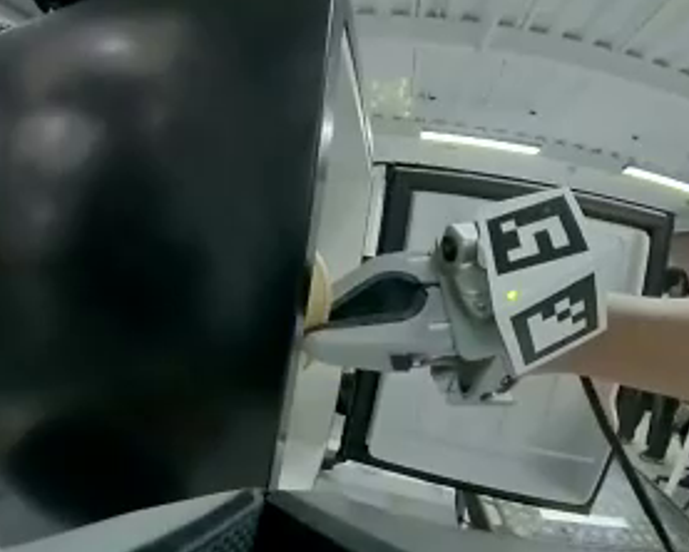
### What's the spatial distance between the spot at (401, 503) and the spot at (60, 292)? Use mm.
About 558 mm

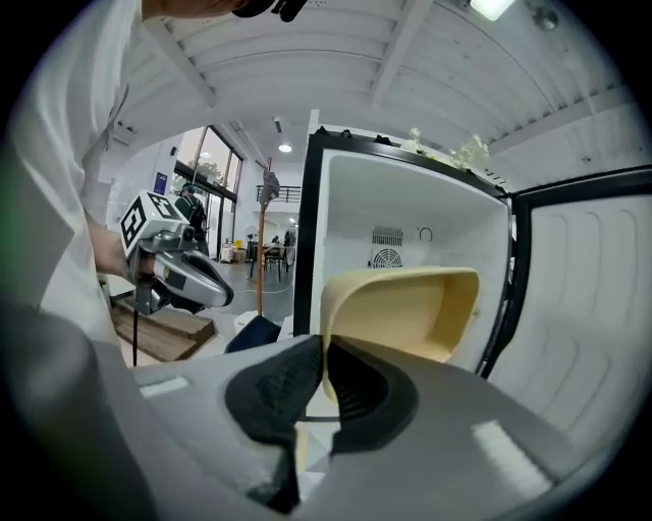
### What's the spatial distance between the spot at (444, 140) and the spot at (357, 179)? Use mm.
About 2711 mm

